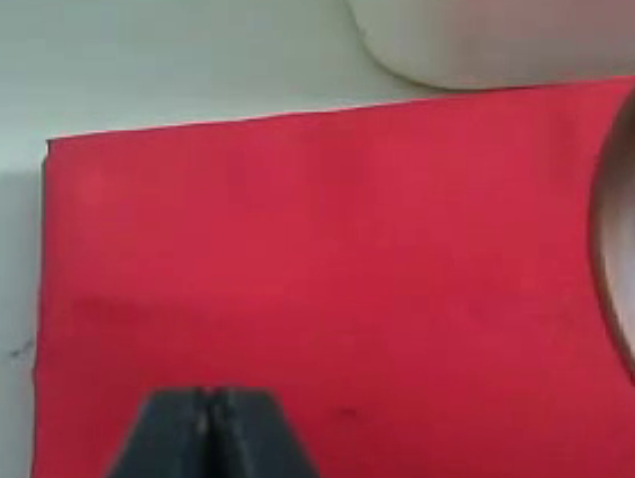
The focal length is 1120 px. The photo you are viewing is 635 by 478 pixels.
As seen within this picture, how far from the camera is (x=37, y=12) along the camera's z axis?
0.544 metres

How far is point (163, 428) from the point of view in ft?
0.341

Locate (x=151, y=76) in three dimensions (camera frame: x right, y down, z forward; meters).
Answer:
(-0.074, -0.073, 0.497)

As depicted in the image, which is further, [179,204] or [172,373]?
[179,204]

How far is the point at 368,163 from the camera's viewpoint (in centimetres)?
42.1

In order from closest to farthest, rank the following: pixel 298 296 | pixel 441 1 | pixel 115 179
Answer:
pixel 298 296, pixel 115 179, pixel 441 1

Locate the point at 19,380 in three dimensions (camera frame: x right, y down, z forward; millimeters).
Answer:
(-92, 44, 345)

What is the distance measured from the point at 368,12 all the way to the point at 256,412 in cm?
41.5

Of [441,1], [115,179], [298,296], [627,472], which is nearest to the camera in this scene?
[627,472]

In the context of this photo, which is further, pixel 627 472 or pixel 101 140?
pixel 101 140

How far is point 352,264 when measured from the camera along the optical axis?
0.379 meters

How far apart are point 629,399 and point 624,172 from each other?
9.6 centimetres

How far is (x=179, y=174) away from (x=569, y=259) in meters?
0.139

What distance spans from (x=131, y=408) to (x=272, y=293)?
65mm

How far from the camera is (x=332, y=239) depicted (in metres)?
0.387

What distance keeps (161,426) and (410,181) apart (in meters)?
0.315

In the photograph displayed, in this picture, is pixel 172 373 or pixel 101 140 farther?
pixel 101 140

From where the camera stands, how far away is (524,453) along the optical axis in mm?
321

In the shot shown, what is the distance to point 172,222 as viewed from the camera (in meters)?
0.388

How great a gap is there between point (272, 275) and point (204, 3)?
0.228 metres

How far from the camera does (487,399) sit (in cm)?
33.6

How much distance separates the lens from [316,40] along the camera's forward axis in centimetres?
52.6

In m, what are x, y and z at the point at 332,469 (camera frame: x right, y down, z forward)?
(0.004, 0.062, 0.312)
